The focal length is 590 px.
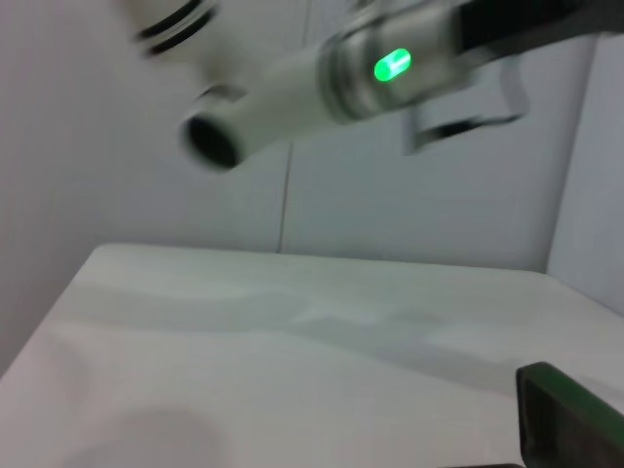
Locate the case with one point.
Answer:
[575, 414]

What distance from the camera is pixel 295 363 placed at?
460mm

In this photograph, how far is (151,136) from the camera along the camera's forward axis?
0.677 meters

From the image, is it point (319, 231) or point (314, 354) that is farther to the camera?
point (319, 231)

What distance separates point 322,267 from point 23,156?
35.7 cm

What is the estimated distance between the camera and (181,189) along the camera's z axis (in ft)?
2.302

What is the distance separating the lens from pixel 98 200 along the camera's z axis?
68.9 cm

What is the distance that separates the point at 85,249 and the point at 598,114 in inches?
24.94

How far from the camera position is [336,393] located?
422 millimetres

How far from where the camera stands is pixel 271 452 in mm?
345

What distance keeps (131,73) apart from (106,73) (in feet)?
0.083

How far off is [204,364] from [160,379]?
1.49 inches

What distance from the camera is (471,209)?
0.774 m

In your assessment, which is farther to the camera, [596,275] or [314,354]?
[596,275]

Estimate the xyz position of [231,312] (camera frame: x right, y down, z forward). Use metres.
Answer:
(-0.080, 0.070, 0.540)

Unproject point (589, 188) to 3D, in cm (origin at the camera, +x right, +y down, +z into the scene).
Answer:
(32.8, -5.8, 72.4)

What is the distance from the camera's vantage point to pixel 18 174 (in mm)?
666

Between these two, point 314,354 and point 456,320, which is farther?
point 456,320
